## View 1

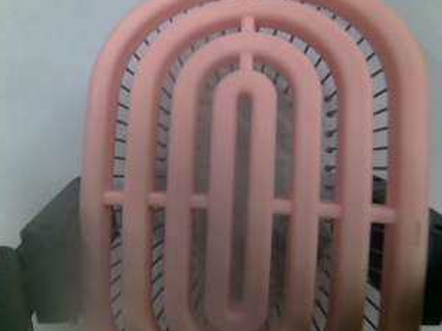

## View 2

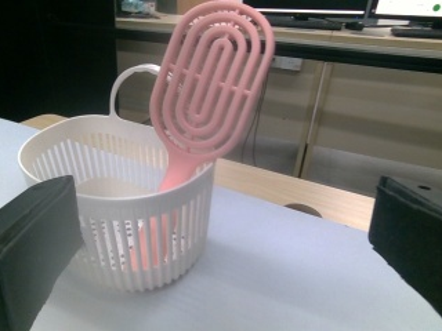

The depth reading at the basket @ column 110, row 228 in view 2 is 18.9 cm.
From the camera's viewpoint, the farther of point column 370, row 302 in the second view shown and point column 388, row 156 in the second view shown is point column 388, row 156 in the second view shown.
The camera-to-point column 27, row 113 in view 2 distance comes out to 140.4 cm.
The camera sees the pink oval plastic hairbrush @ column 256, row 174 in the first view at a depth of 6.5 cm.
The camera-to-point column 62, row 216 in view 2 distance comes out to 7.2 cm.
